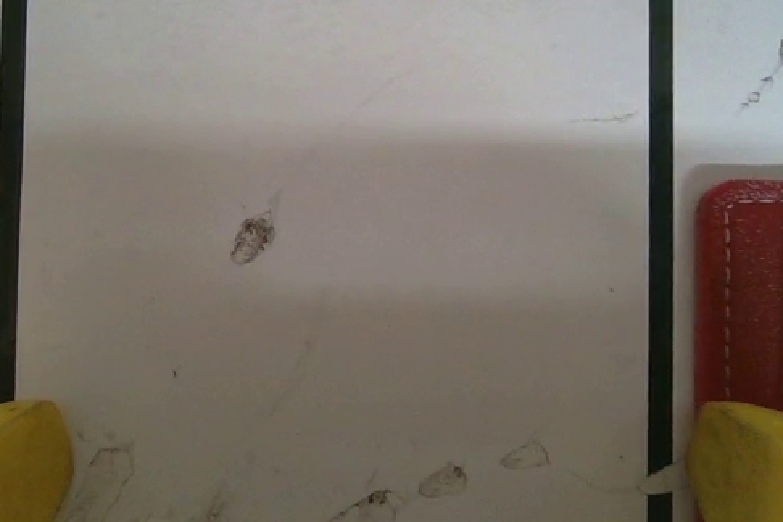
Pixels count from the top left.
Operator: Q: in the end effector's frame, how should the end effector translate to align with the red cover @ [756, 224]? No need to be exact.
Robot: right by 6 cm / up by 3 cm
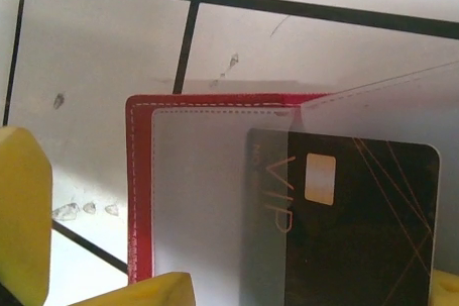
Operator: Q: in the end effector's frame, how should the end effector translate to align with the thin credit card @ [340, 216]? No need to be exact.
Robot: right by 1 cm / up by 2 cm
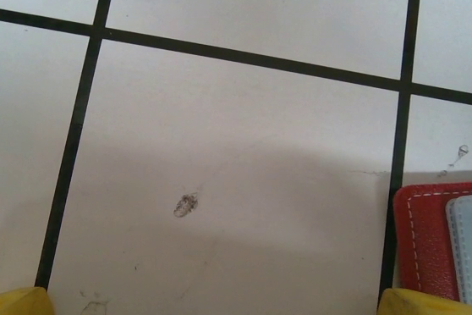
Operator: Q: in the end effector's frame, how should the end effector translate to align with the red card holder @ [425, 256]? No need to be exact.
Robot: right by 6 cm / up by 1 cm
